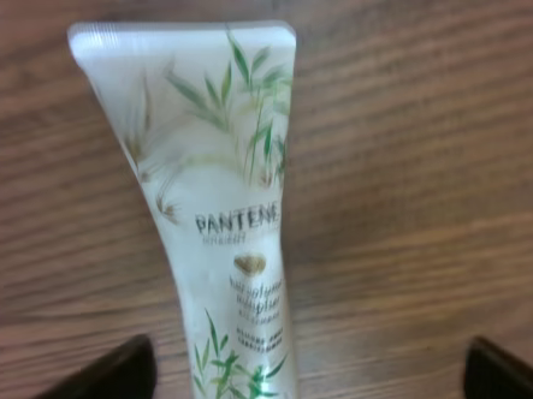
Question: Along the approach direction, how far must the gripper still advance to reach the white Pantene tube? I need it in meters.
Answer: 0.064

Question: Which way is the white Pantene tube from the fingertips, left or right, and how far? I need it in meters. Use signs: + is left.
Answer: 0.038

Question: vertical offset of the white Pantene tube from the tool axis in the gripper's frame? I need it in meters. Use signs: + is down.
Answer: -0.058

